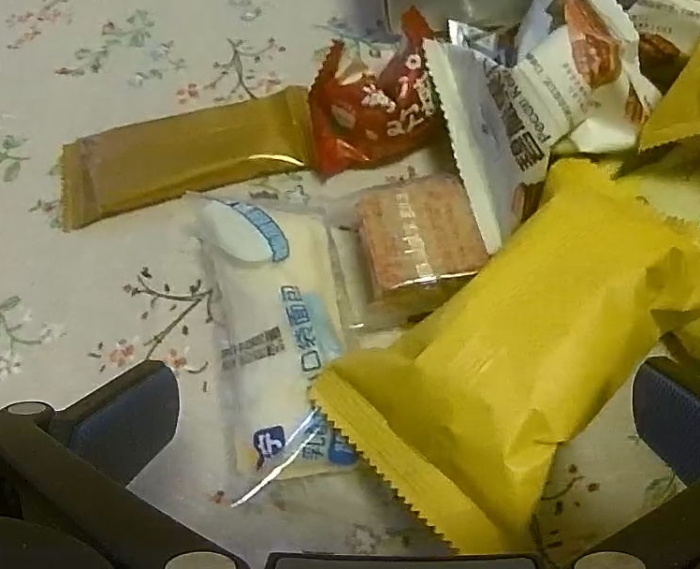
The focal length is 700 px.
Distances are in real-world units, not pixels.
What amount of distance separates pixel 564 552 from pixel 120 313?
0.537 feet

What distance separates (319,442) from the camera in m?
0.186

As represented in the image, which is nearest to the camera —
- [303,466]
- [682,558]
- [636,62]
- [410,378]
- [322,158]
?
[682,558]

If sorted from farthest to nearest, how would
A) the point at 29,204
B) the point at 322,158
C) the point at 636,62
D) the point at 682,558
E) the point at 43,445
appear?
the point at 29,204
the point at 322,158
the point at 636,62
the point at 43,445
the point at 682,558

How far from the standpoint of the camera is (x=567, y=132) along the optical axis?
202mm

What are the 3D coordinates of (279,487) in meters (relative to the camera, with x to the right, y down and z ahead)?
(-0.021, 0.060, 0.201)

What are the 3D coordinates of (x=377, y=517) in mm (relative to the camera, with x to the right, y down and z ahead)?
(7, 67, 194)

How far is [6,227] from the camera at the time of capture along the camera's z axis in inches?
10.29

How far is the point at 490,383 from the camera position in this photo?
15.8 centimetres

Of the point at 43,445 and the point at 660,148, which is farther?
the point at 660,148

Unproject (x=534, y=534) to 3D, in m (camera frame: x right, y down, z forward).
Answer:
(0.051, 0.072, 0.185)

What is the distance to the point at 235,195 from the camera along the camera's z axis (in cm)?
25.5

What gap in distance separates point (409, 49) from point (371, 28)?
0.207ft

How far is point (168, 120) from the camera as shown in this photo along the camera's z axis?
10.36 inches

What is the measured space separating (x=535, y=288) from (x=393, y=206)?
0.067 m

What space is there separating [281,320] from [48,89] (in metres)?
0.184

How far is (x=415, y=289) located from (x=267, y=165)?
0.267 feet

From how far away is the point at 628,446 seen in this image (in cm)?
19.2

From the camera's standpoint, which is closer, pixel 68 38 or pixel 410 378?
pixel 410 378

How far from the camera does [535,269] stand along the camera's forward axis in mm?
170

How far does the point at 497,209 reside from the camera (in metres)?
0.223

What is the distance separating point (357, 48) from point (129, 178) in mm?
110

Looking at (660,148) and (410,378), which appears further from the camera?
(660,148)
